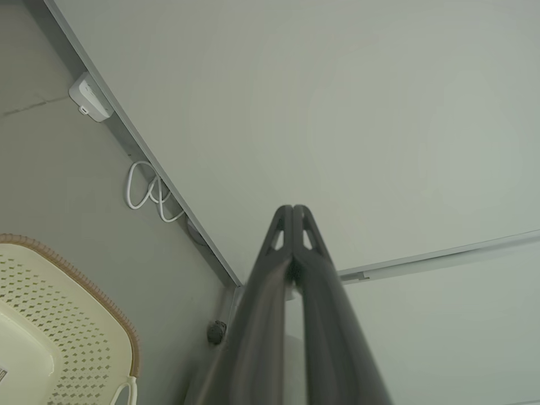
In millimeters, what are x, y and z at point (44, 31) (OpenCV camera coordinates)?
(-496, -376, 614)

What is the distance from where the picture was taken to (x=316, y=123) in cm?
62.3

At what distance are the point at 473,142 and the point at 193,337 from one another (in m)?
0.90

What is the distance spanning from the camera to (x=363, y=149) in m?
0.64

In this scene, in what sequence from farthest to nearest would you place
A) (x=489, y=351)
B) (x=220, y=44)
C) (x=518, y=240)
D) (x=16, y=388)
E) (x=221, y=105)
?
(x=489, y=351) → (x=518, y=240) → (x=221, y=105) → (x=220, y=44) → (x=16, y=388)

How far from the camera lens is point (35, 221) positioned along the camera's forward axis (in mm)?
519

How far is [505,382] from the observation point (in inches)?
45.95

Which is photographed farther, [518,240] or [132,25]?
[518,240]

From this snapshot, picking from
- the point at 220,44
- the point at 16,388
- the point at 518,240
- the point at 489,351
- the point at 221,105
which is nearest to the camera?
the point at 16,388

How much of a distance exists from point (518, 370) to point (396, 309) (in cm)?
77.3

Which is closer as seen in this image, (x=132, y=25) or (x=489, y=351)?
(x=132, y=25)

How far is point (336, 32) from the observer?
0.52 m

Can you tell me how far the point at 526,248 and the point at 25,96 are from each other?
1.29 metres

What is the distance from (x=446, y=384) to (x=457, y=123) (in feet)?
4.31

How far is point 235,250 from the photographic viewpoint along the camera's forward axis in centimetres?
89.1

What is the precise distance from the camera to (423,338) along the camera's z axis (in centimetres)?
104.2

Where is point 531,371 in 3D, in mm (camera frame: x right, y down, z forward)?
(1191, 781, 1094)

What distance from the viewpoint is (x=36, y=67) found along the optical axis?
1.910 feet

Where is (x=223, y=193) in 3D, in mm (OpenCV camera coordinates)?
(-126, -26, 770)

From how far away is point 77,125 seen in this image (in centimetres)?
64.4

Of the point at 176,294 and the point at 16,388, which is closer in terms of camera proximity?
the point at 16,388

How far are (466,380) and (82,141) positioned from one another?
5.742ft

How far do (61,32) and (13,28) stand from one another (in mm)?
114
